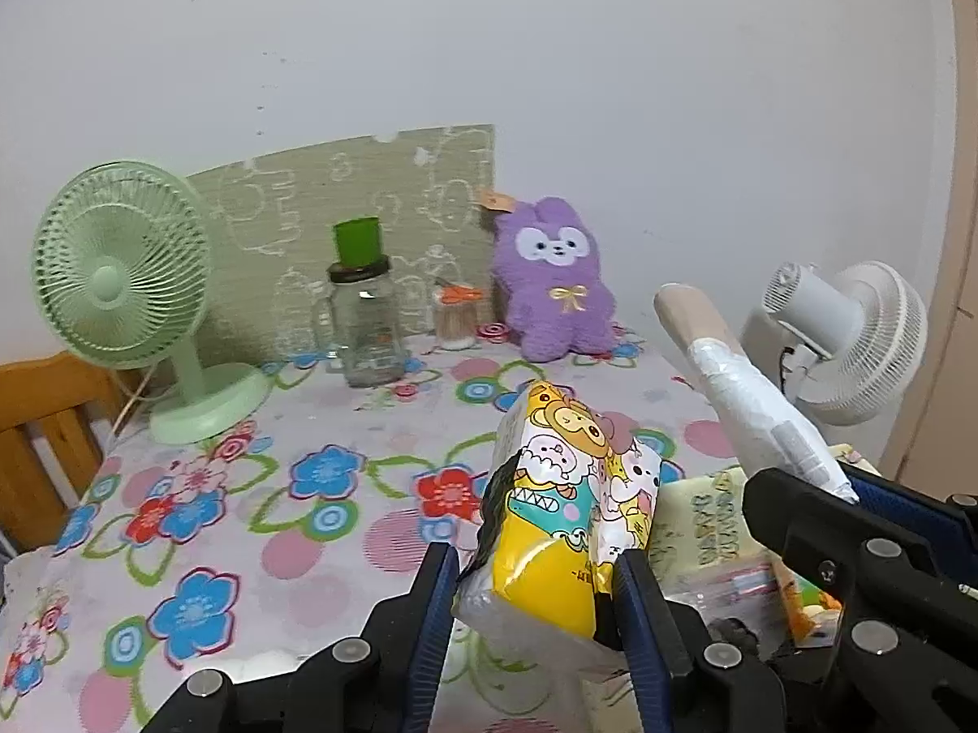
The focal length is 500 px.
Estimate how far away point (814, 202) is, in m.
0.74
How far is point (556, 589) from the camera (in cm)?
10.3
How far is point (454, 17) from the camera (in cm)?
46.5
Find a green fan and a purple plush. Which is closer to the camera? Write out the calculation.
Green fan: pixel (122, 251), depth ≈ 31.5 cm
Purple plush: pixel (547, 255), depth ≈ 57.7 cm
Comparison: 31.5 < 57.7
Answer: green fan
